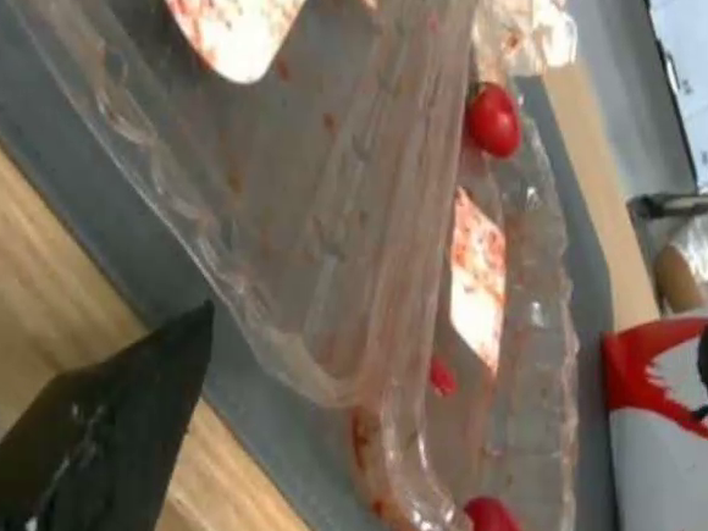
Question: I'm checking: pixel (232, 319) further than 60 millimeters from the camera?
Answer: Yes

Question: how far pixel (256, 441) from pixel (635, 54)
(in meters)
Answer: 3.254 meters

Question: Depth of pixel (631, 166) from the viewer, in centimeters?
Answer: 322.1 centimeters

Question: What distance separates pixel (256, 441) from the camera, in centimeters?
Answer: 13.1 centimeters

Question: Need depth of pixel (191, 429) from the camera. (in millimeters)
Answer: 120 millimeters

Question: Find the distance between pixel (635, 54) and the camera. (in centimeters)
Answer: 293.0 centimeters

